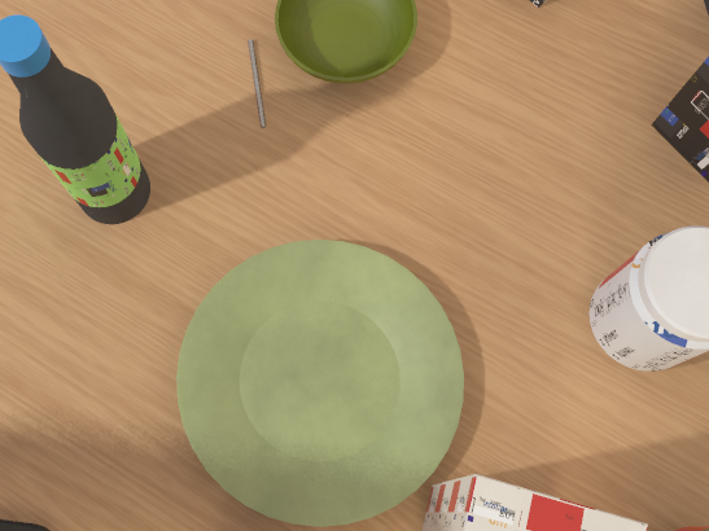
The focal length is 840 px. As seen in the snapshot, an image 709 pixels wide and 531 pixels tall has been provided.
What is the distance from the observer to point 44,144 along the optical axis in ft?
1.735

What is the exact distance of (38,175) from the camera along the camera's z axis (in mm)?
678

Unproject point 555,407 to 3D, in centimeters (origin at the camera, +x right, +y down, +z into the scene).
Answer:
(14.9, 10.5, 63.9)

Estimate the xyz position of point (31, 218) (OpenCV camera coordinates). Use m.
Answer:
(-0.263, -0.038, 0.667)

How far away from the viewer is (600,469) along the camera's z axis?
2.059 feet

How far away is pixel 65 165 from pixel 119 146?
0.043m

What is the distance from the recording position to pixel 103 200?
0.617m

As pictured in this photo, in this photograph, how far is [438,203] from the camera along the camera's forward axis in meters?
0.682

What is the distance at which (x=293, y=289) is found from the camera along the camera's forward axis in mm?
649

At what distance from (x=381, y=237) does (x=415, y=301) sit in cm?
6.2

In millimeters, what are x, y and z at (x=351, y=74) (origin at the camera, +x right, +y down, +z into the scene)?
(-2, -160, 703)

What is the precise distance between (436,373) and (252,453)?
14.8 centimetres

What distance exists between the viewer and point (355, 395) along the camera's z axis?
0.632 metres

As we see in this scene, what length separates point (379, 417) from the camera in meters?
0.628

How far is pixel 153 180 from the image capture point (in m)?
0.680
